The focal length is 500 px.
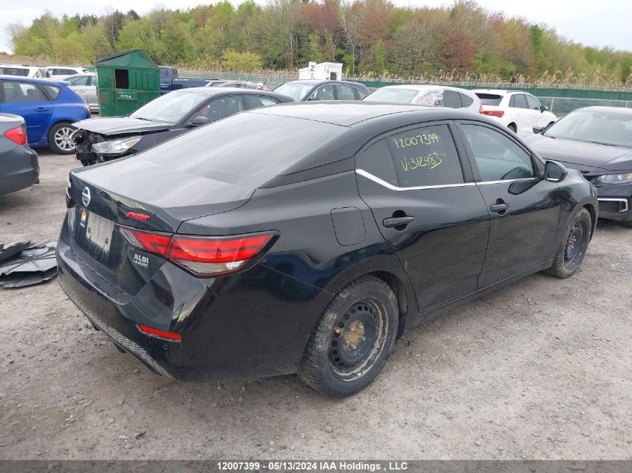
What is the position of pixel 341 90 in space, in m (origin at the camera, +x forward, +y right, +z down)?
(13.41, 0.69, -3.93)

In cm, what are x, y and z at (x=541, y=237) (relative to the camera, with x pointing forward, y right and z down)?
(427, 194, 1)

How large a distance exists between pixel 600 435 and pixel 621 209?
4.76 m

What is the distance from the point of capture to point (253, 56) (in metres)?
73.2

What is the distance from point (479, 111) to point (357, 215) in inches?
449

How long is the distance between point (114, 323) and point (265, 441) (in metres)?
0.99

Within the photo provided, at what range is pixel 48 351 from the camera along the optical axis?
3316 mm

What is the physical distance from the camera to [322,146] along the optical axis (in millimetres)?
2820

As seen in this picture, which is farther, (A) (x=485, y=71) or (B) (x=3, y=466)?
(A) (x=485, y=71)

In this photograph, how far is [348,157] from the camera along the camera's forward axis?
2842mm

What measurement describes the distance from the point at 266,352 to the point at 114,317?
30.9 inches

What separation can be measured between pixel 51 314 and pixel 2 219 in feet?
10.1

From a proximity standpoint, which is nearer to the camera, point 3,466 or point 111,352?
point 3,466

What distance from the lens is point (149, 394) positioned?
2.94 metres

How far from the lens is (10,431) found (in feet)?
8.42

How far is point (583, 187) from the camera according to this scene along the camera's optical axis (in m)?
4.79

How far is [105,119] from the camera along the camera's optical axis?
308 inches

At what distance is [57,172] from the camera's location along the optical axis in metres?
9.08

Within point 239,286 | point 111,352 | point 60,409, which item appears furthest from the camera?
point 111,352

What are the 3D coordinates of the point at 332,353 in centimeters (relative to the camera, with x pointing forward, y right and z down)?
(288, 10, 67)

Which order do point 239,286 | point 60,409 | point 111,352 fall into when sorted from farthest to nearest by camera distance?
point 111,352 → point 60,409 → point 239,286

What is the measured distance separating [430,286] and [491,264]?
759mm

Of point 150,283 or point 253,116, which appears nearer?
point 150,283
